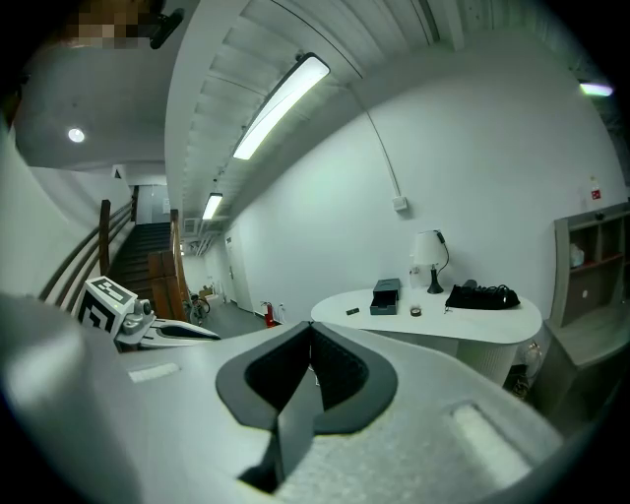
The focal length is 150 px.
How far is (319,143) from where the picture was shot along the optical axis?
4.391 ft

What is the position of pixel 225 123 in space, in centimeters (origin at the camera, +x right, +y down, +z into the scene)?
(-94.7, -137.1, 119.6)

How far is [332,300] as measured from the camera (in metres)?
1.064

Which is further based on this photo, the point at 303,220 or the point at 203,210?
the point at 203,210

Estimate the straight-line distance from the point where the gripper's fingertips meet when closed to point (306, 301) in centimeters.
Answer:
171.7

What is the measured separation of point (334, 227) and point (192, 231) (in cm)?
443.0

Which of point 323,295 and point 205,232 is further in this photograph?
point 205,232

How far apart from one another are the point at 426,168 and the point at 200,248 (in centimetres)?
569.6

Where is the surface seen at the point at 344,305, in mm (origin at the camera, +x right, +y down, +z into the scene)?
(206, 373, 928)

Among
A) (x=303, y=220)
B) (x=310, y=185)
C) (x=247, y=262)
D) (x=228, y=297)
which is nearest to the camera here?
(x=310, y=185)

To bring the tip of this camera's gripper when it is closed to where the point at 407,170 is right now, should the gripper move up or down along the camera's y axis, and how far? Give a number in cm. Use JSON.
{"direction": "up", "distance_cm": 59.4}

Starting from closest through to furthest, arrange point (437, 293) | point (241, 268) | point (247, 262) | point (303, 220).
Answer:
1. point (437, 293)
2. point (303, 220)
3. point (247, 262)
4. point (241, 268)

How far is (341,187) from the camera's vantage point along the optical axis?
1244 mm

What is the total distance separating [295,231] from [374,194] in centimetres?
97.2

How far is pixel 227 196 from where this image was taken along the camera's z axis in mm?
2888

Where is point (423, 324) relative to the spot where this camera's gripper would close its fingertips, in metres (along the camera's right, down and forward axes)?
(0.467, 0.260, 0.385)

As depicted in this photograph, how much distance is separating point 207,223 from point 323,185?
3.680 metres

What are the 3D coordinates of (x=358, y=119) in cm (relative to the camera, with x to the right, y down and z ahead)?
(40.0, -111.9, 101.5)

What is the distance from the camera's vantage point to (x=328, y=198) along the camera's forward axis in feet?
4.441

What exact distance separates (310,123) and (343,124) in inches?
18.51

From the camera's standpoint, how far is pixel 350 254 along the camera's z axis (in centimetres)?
125.6

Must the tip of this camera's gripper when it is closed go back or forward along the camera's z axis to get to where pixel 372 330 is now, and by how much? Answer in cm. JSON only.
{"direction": "forward", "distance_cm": 47.7}

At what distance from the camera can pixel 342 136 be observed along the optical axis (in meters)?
1.156

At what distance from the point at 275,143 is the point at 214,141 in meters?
0.794

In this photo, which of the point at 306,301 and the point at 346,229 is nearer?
the point at 346,229

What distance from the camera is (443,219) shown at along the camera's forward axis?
2.459 feet

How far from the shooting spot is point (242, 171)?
7.255 feet
